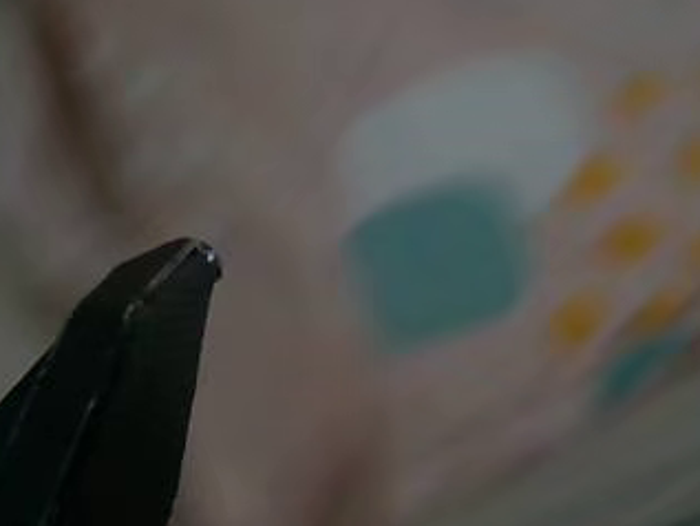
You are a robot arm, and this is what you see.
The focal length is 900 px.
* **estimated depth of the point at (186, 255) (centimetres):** 11
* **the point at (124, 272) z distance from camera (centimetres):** 10
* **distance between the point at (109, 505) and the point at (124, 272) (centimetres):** 3
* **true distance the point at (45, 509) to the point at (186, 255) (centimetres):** 4
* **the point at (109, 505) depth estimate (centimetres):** 8
